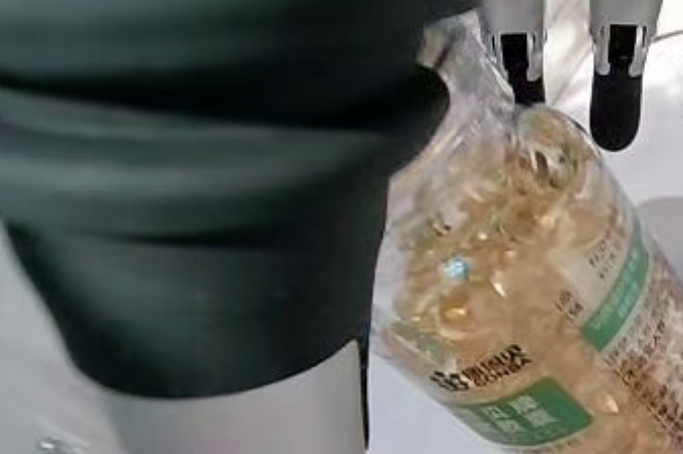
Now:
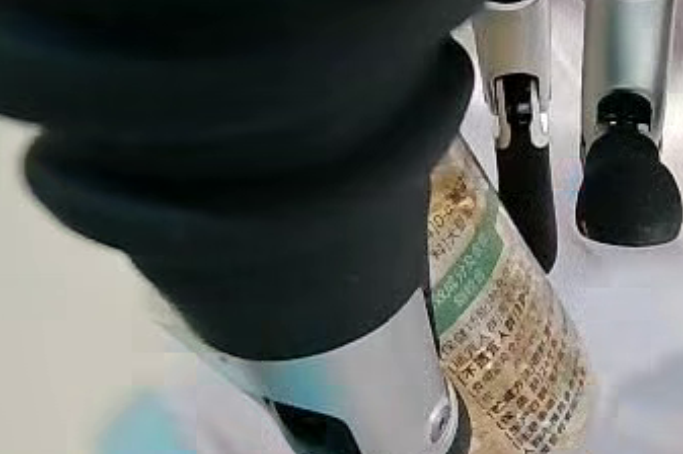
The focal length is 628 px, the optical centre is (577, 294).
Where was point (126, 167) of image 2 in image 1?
on the gripper
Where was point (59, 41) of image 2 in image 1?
on the gripper
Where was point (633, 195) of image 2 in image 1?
moved
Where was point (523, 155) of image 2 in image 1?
on the gripper
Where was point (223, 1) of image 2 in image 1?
on the gripper
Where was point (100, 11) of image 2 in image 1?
on the gripper
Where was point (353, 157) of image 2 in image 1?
on the gripper
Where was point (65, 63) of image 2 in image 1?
on the gripper
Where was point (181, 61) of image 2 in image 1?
on the gripper
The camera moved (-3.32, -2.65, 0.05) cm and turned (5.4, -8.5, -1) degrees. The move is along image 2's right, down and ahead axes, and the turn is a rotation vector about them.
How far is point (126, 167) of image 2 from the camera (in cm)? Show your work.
Match in image 1: it moves with the camera, so can't triangulate
Depth by eye ≈ 5.2 cm
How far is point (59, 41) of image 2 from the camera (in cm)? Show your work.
Match in image 1: it moves with the camera, so can't triangulate
Depth by eye ≈ 4.3 cm
